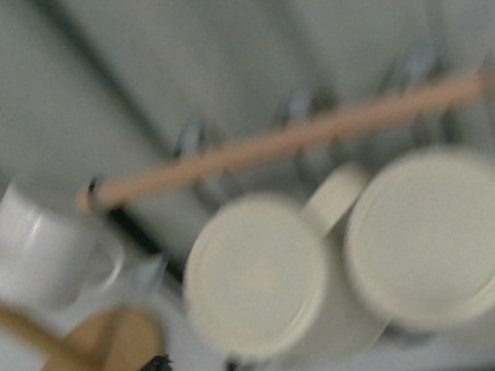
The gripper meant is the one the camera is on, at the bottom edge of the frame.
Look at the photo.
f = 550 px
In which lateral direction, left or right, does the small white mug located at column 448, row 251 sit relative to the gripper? right
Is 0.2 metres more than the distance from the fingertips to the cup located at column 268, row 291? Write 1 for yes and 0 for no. 1
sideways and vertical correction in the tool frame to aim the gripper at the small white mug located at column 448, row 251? 4.6 centimetres to the right, 3.8 centimetres down
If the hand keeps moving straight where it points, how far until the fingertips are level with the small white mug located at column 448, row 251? 9.9 centimetres
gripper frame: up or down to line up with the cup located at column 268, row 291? down
